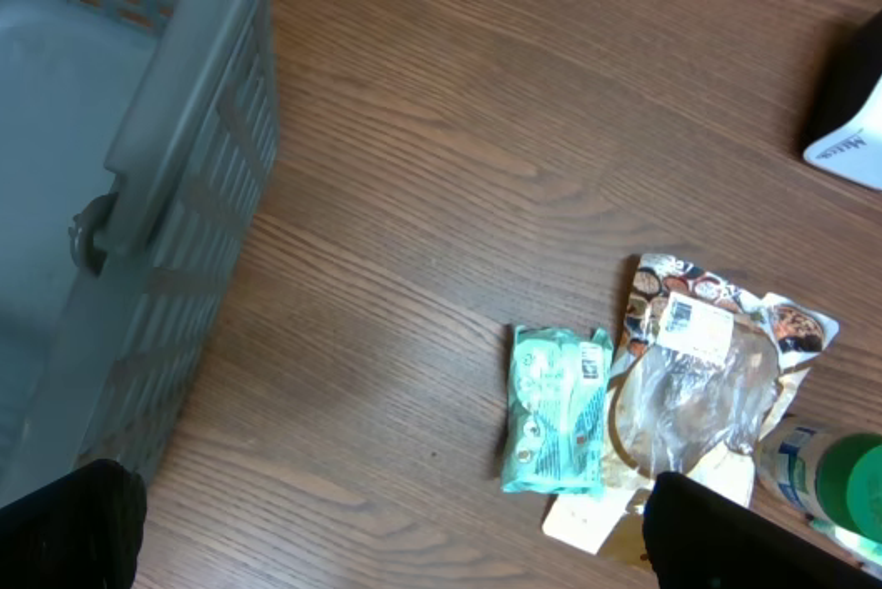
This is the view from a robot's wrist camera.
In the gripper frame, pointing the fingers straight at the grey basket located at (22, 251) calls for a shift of 10.0 inches left and 2.4 inches down.
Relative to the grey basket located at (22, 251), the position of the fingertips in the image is lower.
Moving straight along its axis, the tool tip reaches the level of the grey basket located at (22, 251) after 11.0 inches.
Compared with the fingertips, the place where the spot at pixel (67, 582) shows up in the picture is lower.
